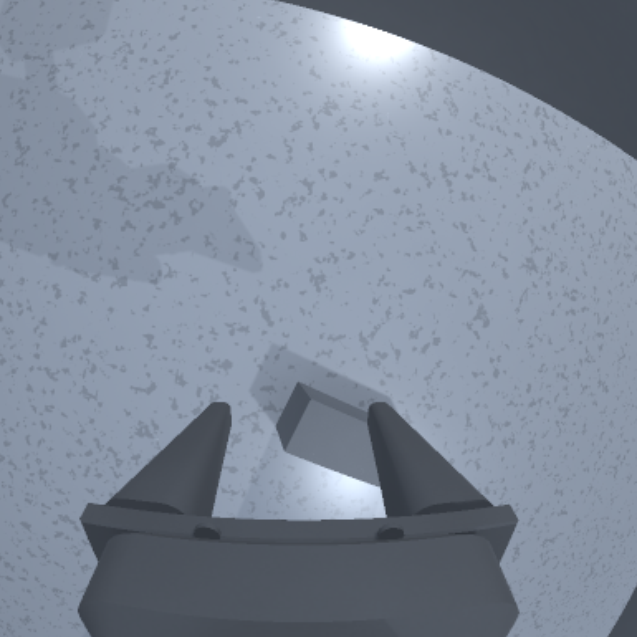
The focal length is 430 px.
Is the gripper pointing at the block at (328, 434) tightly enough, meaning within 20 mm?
no
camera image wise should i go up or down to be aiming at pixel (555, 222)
Looks like up.
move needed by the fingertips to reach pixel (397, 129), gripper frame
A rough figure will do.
Shift 56 mm right, 101 mm up and 130 mm forward.
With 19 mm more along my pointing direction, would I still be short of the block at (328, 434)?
yes
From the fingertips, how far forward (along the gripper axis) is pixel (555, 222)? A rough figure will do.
Something like 135 mm.
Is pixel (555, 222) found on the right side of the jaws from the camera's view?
yes
